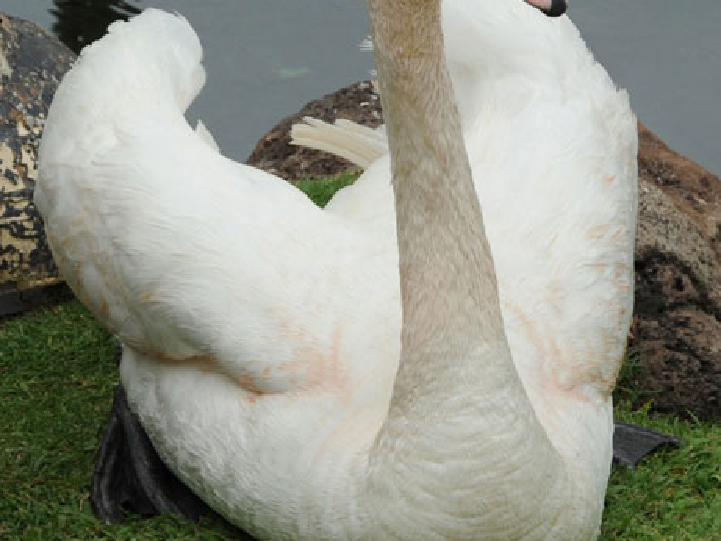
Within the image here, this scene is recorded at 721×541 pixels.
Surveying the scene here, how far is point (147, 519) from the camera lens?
4430 mm

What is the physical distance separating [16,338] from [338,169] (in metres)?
1.90

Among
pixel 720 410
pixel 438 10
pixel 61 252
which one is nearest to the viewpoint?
pixel 438 10

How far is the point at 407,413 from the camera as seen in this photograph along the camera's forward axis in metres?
3.82

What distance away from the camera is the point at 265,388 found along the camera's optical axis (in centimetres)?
416

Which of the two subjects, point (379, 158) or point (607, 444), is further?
point (379, 158)

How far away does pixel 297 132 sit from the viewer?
17.7 ft

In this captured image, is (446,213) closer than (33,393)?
Yes

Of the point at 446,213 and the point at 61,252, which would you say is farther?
the point at 61,252

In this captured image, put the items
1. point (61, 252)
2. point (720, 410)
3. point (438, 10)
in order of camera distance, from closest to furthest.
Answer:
1. point (438, 10)
2. point (61, 252)
3. point (720, 410)

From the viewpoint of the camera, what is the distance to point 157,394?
14.8 ft

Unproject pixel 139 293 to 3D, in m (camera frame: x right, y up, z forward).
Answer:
(-0.55, -0.06, 4.35)

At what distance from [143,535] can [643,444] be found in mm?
1408

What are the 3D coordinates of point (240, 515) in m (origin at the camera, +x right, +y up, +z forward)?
(-0.29, -0.59, 4.18)

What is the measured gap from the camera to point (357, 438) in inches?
157

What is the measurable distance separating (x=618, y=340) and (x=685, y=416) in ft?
3.70

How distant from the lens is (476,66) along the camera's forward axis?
516cm

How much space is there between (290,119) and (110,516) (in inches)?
139

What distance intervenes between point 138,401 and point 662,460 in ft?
4.68

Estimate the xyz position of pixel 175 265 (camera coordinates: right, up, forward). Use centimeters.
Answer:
(-46, 1, 431)

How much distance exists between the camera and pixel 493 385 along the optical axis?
12.4ft

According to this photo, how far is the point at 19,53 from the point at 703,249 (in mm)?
2576

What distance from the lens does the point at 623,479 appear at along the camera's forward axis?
4.64 meters
